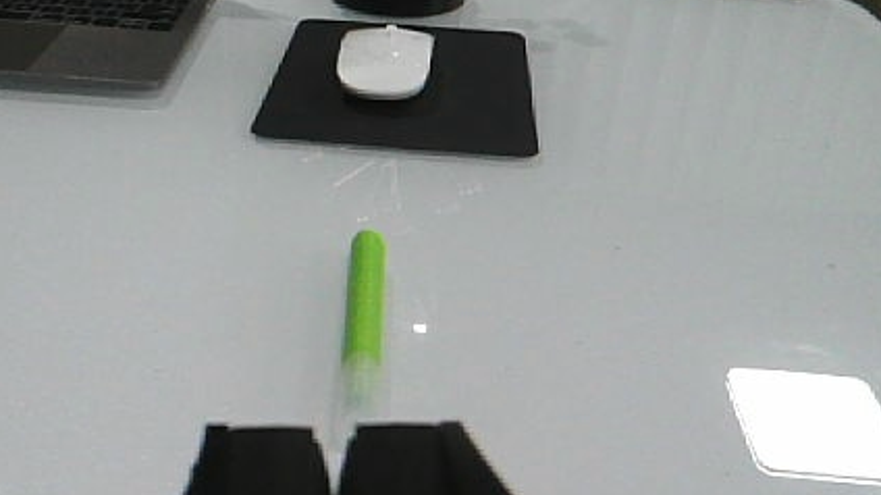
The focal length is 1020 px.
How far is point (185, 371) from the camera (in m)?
0.399
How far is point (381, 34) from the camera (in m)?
0.661
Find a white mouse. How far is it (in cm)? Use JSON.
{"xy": [381, 61], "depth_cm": 62.9}
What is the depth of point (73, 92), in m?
0.629
